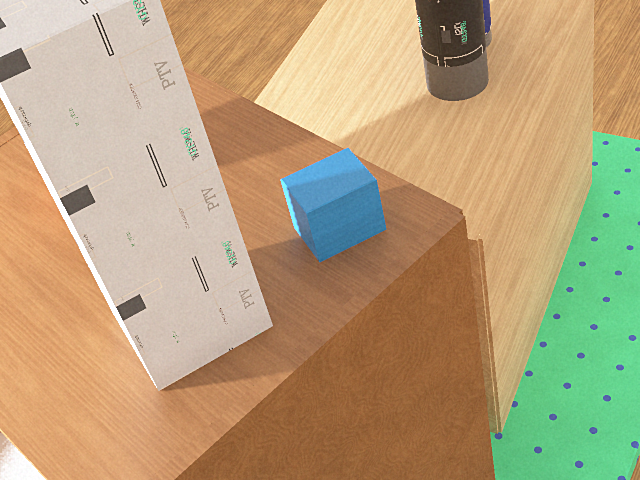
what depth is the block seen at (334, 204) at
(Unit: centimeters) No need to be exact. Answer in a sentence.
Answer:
From the viewpoint of this photo, the block seen at (334, 204) is 54 centimeters away.
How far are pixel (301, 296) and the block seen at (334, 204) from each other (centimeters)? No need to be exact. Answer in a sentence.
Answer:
In the real scene, pixel (301, 296) and the block seen at (334, 204) are separated by 5 centimeters, point to point.
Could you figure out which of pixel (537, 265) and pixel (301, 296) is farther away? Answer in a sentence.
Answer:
Checking pixel (537, 265) against pixel (301, 296), the farther from the camera turns out to be pixel (537, 265).
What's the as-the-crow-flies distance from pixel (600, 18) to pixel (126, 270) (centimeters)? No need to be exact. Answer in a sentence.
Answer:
In the real scene, pixel (600, 18) and pixel (126, 270) are separated by 249 centimeters, point to point.
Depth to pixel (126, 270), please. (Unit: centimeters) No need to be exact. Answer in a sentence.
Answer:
Pixel (126, 270) has a depth from the camera of 46 centimeters.
